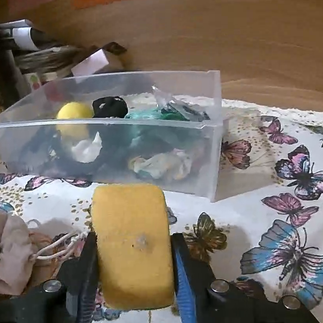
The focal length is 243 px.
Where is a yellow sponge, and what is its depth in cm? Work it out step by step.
Location: (132, 243)
Endpoints: (96, 250), (170, 243)
Size in the image = √((170 - 96)² + (250 - 243)²) = 74 px
True size ≈ 3.3 cm
Distance from the camera = focal length · true size / size in the image = 243 · 3.3 / 74 = 10.8 cm
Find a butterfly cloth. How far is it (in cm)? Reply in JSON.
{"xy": [317, 220], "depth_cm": 15.3}
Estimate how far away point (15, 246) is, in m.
0.158
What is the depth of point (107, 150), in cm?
21.5
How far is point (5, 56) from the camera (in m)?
0.342
